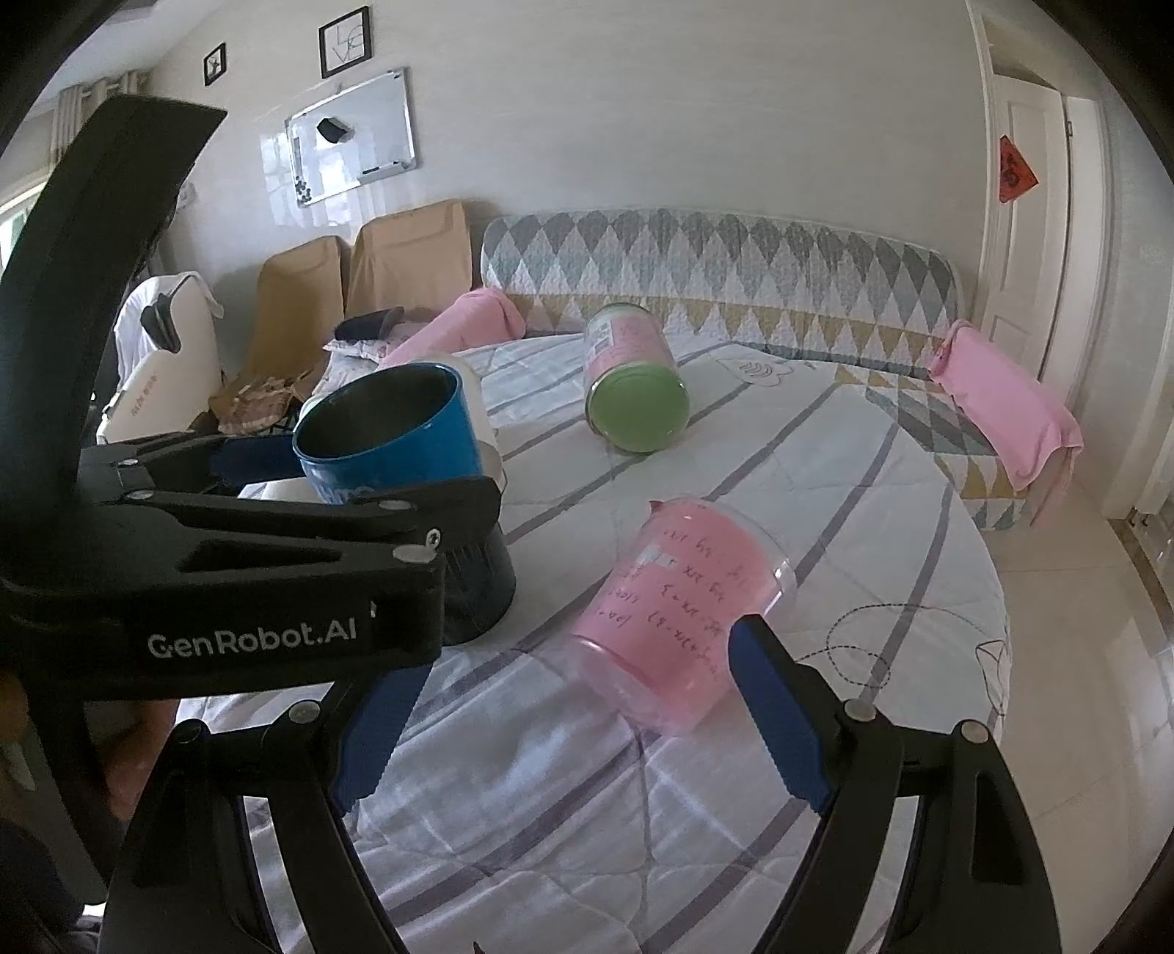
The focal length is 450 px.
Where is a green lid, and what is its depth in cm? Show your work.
Location: (637, 405)
Edge pixels: (609, 440), (671, 368)
Size in the image = sqrt((671 - 609)^2 + (440 - 368)^2) = 95 px
Real size ≈ 5.9 cm
Distance = focal length * real size / size in the image = 450 * 5.9 / 95 = 27.9 cm
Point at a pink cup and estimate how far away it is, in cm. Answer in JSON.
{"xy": [650, 641], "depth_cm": 12.9}
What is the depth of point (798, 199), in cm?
106.7
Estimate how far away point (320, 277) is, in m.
1.390
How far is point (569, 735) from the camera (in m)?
0.152
